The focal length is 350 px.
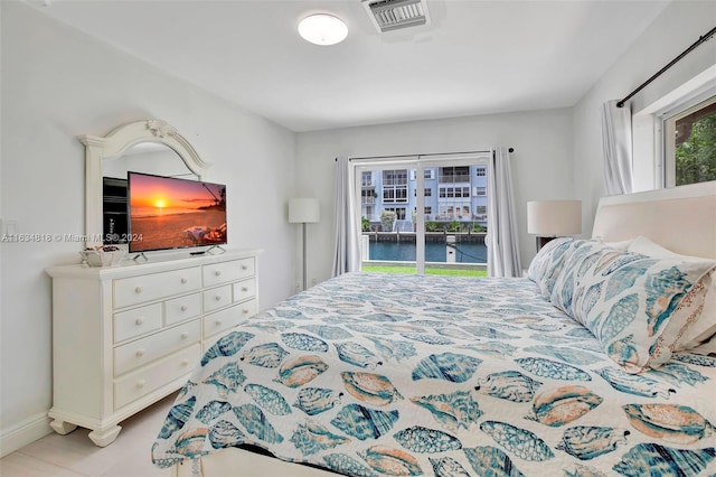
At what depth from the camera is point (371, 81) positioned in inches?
125

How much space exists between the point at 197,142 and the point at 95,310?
1.86m

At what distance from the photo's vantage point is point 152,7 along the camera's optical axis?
2080 millimetres

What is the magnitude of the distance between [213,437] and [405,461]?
0.76 meters

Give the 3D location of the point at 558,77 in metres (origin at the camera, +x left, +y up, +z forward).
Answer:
(-1.81, 1.45, 3.15)

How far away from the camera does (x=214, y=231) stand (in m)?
3.31

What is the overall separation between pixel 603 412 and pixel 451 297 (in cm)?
121

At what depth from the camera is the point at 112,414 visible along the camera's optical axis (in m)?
2.04

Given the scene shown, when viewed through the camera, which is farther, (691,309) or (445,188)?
(445,188)

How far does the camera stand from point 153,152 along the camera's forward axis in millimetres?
2807

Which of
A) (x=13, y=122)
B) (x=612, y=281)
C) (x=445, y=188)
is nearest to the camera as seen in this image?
(x=612, y=281)

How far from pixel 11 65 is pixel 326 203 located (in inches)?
132

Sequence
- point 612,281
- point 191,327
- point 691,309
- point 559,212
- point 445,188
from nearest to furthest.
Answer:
point 691,309, point 612,281, point 191,327, point 559,212, point 445,188

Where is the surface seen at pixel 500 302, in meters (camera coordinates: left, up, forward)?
(-0.83, -0.37, 2.04)

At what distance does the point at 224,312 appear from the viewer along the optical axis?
298cm

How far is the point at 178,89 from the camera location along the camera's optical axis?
3088mm

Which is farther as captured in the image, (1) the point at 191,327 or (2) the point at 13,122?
(1) the point at 191,327

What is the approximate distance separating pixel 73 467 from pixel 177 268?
121 centimetres

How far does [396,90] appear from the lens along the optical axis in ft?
11.1

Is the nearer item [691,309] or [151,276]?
[691,309]

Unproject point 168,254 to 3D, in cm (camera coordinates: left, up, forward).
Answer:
(158, -14, 291)

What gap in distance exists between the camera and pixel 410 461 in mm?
1157

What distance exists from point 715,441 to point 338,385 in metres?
1.08
